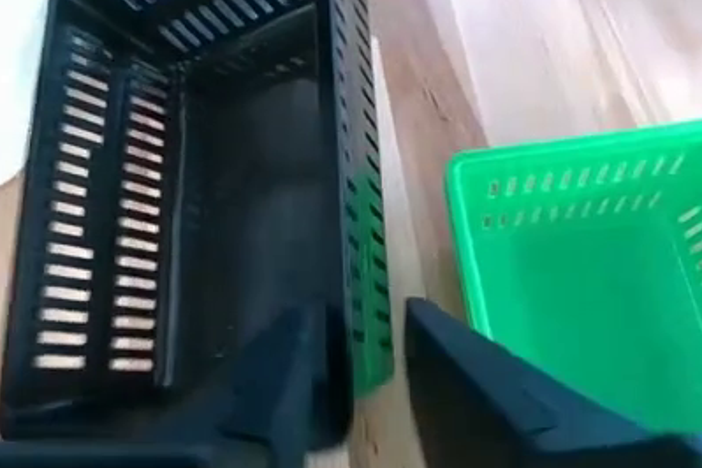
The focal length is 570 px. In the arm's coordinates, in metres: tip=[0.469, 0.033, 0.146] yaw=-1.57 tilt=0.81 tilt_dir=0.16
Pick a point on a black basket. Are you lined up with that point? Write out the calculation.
Black basket: at (201, 222)
Going straight down, the gripper lands at: (388, 416)
Error right in the image ≈ -0.068 m
Error up in the image ≈ 0.066 m
Image right, in the arm's axes = (cos(yaw), sin(yaw)) = (cos(-1.57), sin(-1.57)) = (0.001, -1.000)
Image up, in the arm's axes = (-sin(yaw), cos(yaw)) = (1.000, 0.001)
Move = error right · image right + error up · image up = -0.068 · (0.001, -1.000) + 0.066 · (1.000, 0.001) = (0.066, 0.068) m
New position = tip + move = (0.469, 0.033) + (0.066, 0.068) = (0.535, 0.101) m
Length of the move = √(0.066² + 0.068²) = 0.095 m
Lined up (within 0.02 m)? 0.095 ≥ 0.02, so no
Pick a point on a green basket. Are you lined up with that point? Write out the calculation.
Green basket: at (651, 284)
Going straight down, the gripper lands at: (388, 416)
Error right in the image ≈ 0.116 m
Error up in the image ≈ 0.053 m
Image right, in the arm's axes = (cos(yaw), sin(yaw)) = (cos(-1.57), sin(-1.57)) = (0.001, -1.000)
Image up, in the arm's axes = (-sin(yaw), cos(yaw)) = (1.000, 0.001)
Move = error right · image right + error up · image up = 0.116 · (0.001, -1.000) + 0.053 · (1.000, 0.001) = (0.053, -0.116) m
New position = tip + move = (0.469, 0.033) + (0.053, -0.116) = (0.522, -0.083) m
Length of the move = √(0.053² + (-0.116)²) = 0.128 m
Lined up (within 0.02 m)? 0.128 ≥ 0.02, so no
